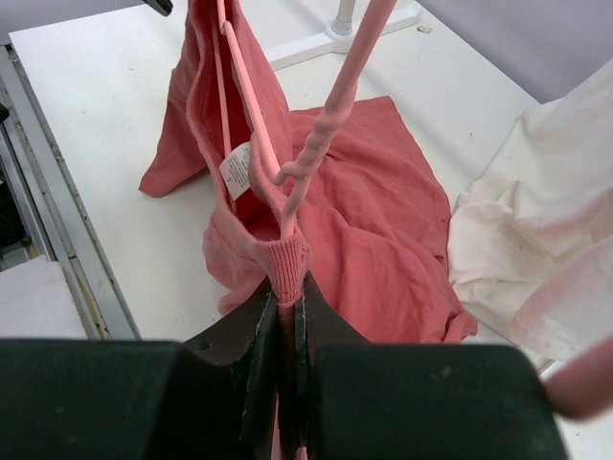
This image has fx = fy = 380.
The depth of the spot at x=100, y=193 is 45.3 cm.
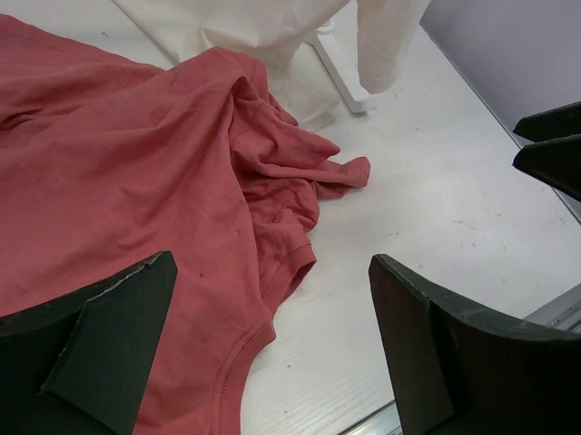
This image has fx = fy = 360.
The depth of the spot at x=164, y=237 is 34.3 cm.
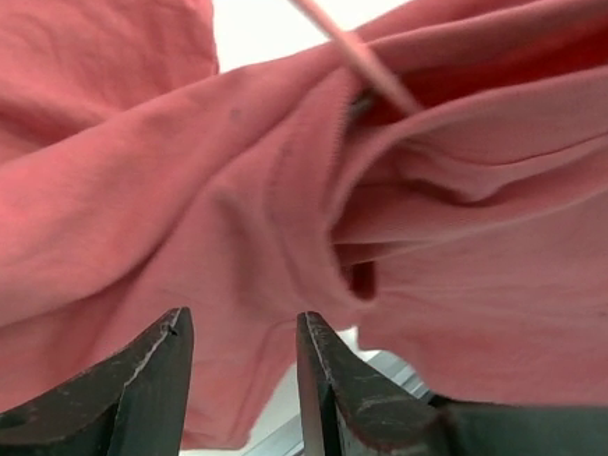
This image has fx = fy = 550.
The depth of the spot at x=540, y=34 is 13.1 cm.
